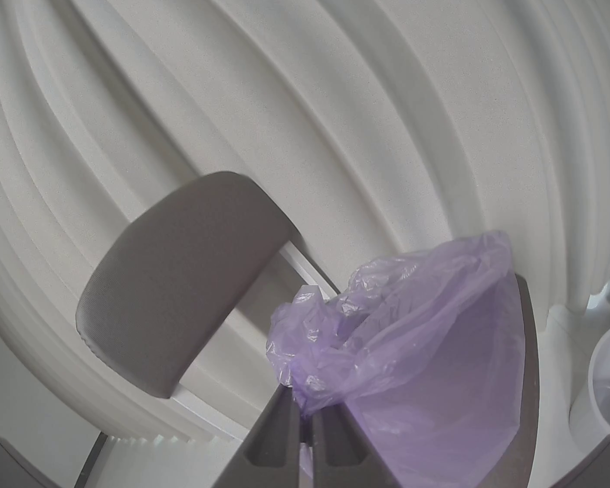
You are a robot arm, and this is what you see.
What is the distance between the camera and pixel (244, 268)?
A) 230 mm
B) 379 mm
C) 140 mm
B

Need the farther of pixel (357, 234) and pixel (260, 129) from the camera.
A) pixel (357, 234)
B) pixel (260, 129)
A

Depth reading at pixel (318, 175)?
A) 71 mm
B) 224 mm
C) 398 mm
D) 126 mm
C

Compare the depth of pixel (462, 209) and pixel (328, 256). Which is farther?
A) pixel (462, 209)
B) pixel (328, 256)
B

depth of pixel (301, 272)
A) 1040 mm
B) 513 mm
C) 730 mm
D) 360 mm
B

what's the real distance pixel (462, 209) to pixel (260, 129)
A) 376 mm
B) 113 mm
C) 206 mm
A

